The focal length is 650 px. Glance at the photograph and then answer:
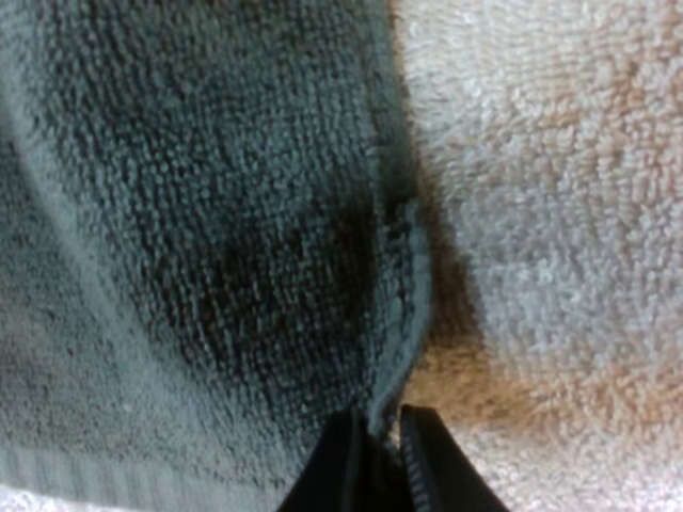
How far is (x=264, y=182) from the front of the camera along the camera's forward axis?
0.120 metres

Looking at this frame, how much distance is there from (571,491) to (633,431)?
0.066ft

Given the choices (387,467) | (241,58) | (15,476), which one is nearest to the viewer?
(387,467)

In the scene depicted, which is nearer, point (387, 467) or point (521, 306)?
point (387, 467)

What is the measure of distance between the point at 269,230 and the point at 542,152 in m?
0.051

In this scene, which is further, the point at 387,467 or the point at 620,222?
the point at 620,222

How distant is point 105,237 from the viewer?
5.00 inches

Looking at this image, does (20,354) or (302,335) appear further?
(20,354)

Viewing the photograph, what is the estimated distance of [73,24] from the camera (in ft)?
0.375

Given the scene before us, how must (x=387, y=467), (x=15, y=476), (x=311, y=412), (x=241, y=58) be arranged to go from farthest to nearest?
(x=15, y=476) > (x=311, y=412) > (x=241, y=58) > (x=387, y=467)

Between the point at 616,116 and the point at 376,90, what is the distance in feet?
0.132

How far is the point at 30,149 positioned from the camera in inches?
4.95

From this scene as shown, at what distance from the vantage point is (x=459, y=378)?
0.133 m

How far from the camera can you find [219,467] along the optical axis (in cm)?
14.9

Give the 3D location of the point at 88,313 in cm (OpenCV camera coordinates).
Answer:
(-5.7, 1.0, 14.2)

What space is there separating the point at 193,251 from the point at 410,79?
0.051 metres

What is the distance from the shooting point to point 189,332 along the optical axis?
0.430 feet

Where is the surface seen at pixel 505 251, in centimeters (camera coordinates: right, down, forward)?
(2.9, -0.3, 12.2)

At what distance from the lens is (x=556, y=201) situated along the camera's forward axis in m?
0.116

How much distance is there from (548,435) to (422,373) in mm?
29

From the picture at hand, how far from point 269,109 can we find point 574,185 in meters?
0.055

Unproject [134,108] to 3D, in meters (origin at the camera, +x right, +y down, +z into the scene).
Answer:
(-0.039, -0.028, 0.118)

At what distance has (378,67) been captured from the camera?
113 mm
